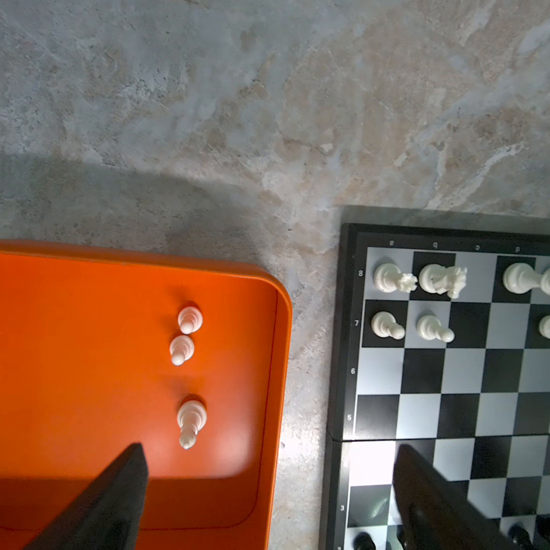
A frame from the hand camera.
Operator: A person stands in front of the camera, facing it. Which of their hands, left or right, is nearer to the white pawn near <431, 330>?
[A] right
[B] left
Robot: [B] left
Operator: If the white pawn were moved to the opposite side of the gripper, would it then be to the left of the gripper from the camera's view?
[A] yes
[B] no
Robot: [A] yes
Operator: Swinging the camera right or left: which one points it more at the orange tray near <35, 377>?
[A] left
[B] right
Robot: [A] left
